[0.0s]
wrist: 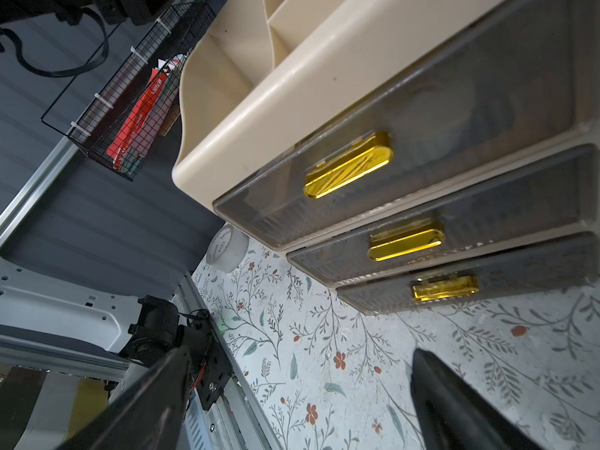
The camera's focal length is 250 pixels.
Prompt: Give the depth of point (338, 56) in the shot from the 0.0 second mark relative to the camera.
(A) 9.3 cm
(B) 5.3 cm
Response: A

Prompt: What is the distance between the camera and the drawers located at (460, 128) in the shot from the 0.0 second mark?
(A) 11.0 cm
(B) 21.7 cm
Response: A

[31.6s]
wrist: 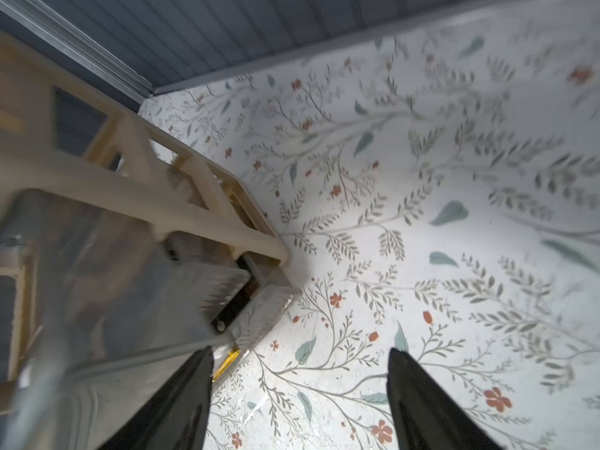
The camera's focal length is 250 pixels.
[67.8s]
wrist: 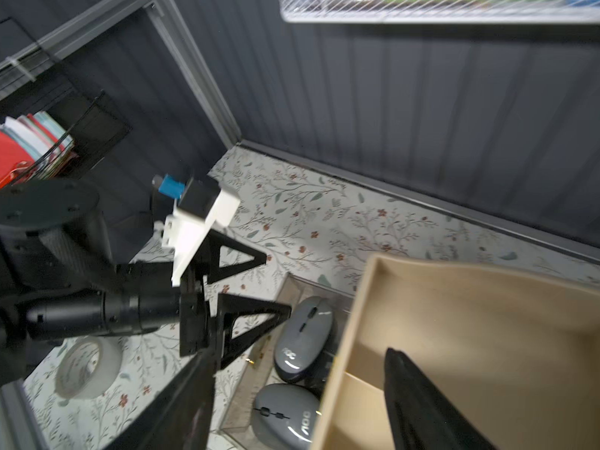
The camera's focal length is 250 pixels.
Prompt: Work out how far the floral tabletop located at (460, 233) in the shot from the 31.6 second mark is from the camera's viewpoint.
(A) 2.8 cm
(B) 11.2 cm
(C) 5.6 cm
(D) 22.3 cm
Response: D

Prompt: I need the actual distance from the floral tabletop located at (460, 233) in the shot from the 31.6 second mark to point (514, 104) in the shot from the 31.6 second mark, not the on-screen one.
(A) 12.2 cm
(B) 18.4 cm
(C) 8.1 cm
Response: A

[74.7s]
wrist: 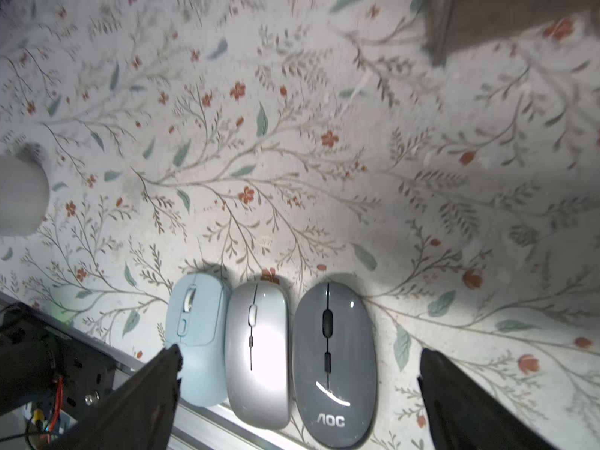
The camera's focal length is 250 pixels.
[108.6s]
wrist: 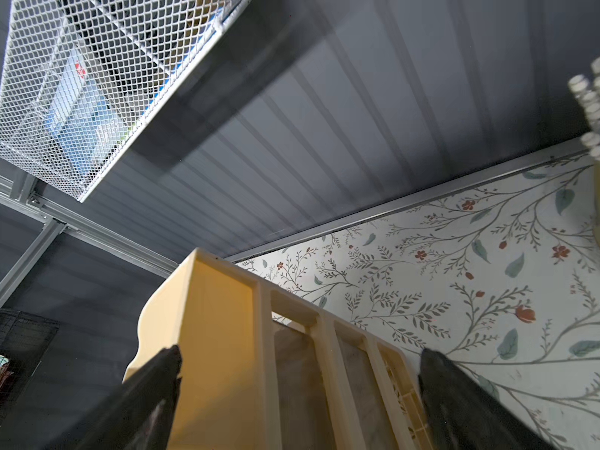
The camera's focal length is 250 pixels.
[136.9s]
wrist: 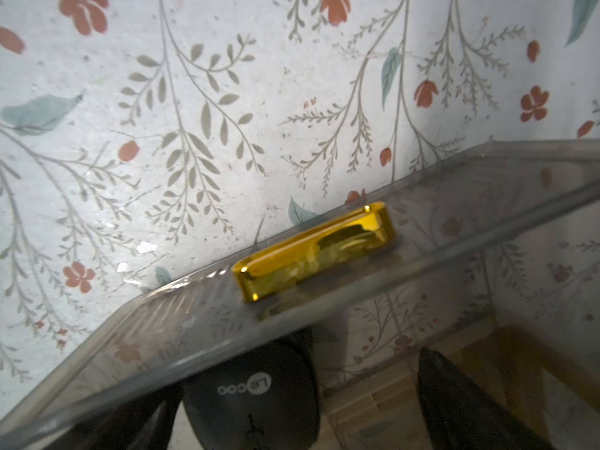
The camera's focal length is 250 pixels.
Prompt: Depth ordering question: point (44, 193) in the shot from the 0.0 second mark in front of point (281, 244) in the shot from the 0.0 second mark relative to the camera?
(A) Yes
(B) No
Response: B

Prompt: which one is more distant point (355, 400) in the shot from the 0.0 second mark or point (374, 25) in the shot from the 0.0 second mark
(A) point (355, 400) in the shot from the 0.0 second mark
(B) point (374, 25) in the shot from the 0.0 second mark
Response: A

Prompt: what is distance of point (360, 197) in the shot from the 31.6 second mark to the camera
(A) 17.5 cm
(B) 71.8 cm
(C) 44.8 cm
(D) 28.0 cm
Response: D

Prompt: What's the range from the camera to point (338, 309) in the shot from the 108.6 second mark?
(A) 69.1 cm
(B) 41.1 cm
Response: B

